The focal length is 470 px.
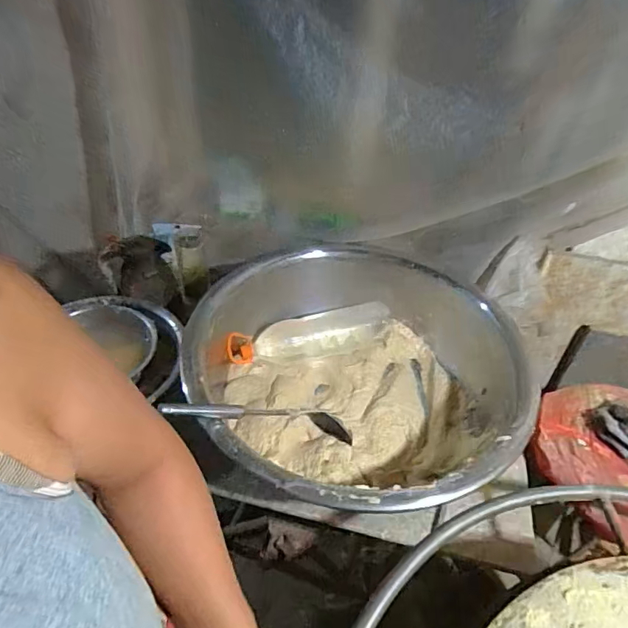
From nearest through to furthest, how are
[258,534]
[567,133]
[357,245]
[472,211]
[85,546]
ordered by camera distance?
[85,546]
[567,133]
[472,211]
[357,245]
[258,534]

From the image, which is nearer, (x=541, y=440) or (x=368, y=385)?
(x=541, y=440)

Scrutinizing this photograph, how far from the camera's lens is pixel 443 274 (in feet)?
3.335

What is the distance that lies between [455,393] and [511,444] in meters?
0.279

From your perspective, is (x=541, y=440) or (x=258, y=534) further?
(x=258, y=534)

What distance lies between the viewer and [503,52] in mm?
792

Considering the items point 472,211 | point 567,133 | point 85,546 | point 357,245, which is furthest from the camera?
point 357,245

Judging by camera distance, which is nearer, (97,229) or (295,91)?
(295,91)

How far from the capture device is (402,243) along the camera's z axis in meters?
1.028

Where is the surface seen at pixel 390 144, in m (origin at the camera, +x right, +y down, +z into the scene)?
(0.151, -0.337, 0.924)

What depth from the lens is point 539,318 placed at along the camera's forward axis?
1.075 m

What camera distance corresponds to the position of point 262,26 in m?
0.840

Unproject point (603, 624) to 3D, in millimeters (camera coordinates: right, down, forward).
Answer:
(300, 322, 482)

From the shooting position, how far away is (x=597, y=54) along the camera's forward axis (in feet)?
2.465

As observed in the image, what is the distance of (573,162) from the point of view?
31.69 inches

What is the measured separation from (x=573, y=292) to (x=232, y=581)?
0.927 meters

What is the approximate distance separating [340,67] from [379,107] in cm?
10.0

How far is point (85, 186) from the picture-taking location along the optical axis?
1157mm

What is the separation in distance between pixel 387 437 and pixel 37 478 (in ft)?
2.298

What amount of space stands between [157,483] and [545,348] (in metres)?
0.984

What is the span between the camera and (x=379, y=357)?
1.008 m

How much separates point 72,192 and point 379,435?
37.47 inches

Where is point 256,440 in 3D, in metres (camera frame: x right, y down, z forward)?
(-0.096, 0.211, 0.777)
